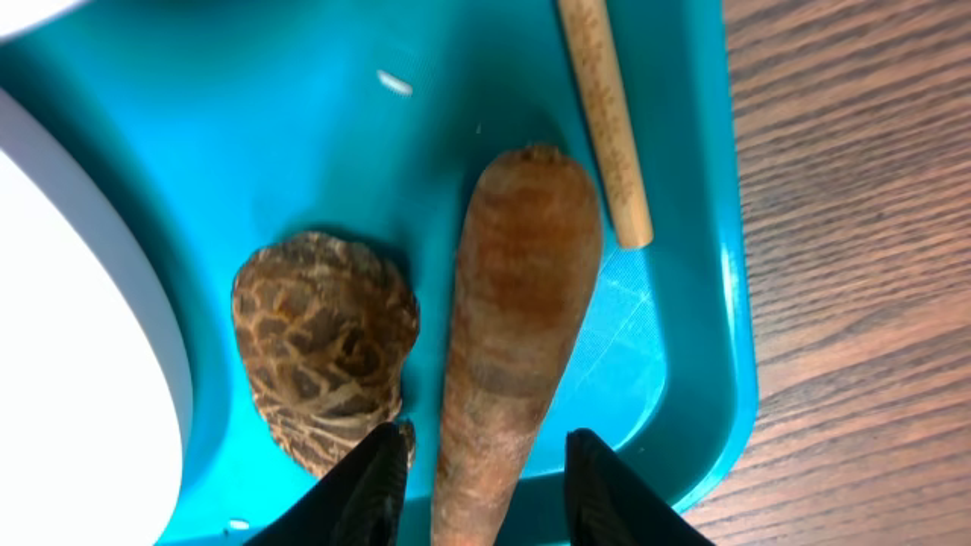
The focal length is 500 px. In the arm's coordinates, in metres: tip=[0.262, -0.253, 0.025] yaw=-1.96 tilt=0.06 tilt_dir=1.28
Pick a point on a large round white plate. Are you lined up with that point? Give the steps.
Large round white plate: at (76, 472)
Spot straight below the gripper: (483, 432)
Offset right in the picture ≈ -0.115 m
Offset up in the picture ≈ -0.039 m
Picture right, in the arm's axes = (cos(yaw), sin(yaw)) = (cos(-1.96), sin(-1.96)) = (-0.379, -0.925)
Picture up, in the arm's axes = (-sin(yaw), cos(yaw)) = (0.925, -0.379)
Move = offset right × picture right + offset up × picture up = -0.115 × (-0.379, -0.925) + (-0.039) × (0.925, -0.379) = (0.008, 0.121) m
Goal = tip + move = (0.262, -0.253) + (0.008, 0.121) = (0.270, -0.132) m
Length of the move = √(0.008² + 0.121²) = 0.121 m
Lined up (within 0.02 m)? 0.121 ≥ 0.02, so no
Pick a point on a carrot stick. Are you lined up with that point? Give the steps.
Carrot stick: at (527, 263)
Spot straight below the gripper: (483, 432)
Offset right in the picture ≈ 0.007 m
Offset up in the picture ≈ 0.039 m
Picture right, in the arm's axes = (cos(yaw), sin(yaw)) = (cos(-1.96), sin(-1.96)) = (-0.379, -0.925)
Picture up, in the arm's axes = (-sin(yaw), cos(yaw)) = (0.925, -0.379)
Move = offset right × picture right + offset up × picture up = 0.007 × (-0.379, -0.925) + 0.039 × (0.925, -0.379) = (0.033, -0.021) m
Goal = tip + move = (0.262, -0.253) + (0.033, -0.021) = (0.295, -0.274) m
Length of the move = √(0.033² + (-0.021)²) = 0.039 m
Lined up (within 0.02 m)? 0.039 ≥ 0.02, so no
